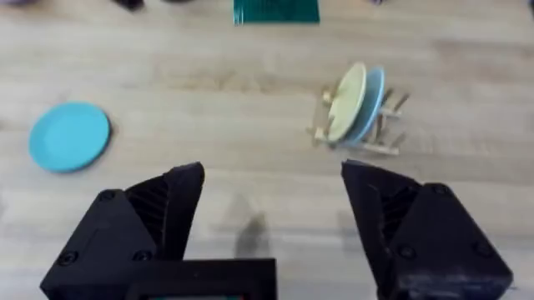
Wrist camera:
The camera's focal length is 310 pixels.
The estimated width of the turquoise plate is 12 cm.
The straight-line distance between the turquoise plate @ column 70, row 135 and the dish rack @ column 375, row 137 is 47 cm.
Measured from the camera, the turquoise plate is 46 cm away.
